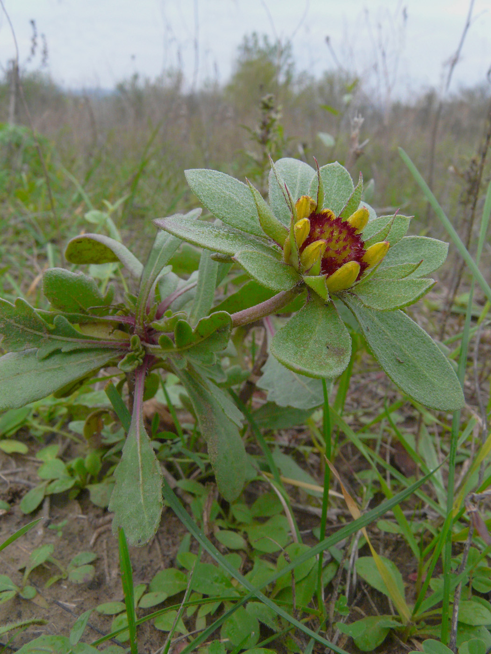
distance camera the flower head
14 cm
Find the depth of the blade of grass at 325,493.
16 cm
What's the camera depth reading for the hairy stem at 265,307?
15 cm
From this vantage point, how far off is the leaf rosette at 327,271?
14 cm
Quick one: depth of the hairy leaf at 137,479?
15 cm
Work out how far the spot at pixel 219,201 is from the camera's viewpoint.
15 cm
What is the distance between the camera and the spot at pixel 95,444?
20 cm
